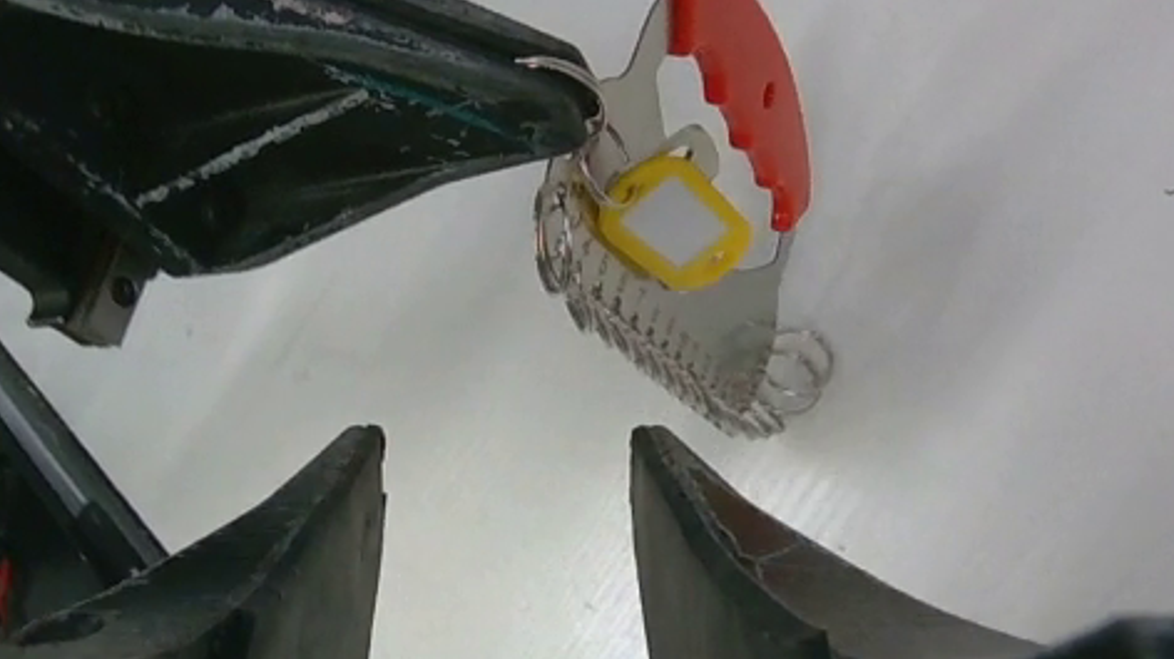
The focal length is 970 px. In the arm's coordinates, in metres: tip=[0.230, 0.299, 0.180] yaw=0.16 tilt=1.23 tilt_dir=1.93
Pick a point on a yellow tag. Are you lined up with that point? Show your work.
Yellow tag: pixel (665, 220)
Where the gripper would land, going straight down: (779, 532)
Gap right in the image ≈ 0.015 m, after correcting for the viewing angle (in raw pixels, the point is left of the landing spot)
Gap up in the image ≈ 0.047 m
Image right, in the arm's axes = (cos(yaw), sin(yaw)) = (cos(0.16), sin(0.16)) = (0.987, 0.159)
Image up, in the arm's axes = (-sin(yaw), cos(yaw)) = (-0.159, 0.987)
Move = gap right × image right + gap up × image up = 0.015 × (0.987, 0.159) + 0.047 × (-0.159, 0.987) = (0.007, 0.049) m
New position = tip + move = (0.230, 0.299) + (0.007, 0.049) = (0.237, 0.348) m
Length of the move = √(0.007² + 0.049²) = 0.049 m
Lined up (within 0.02 m)? 0.049 ≥ 0.02, so no
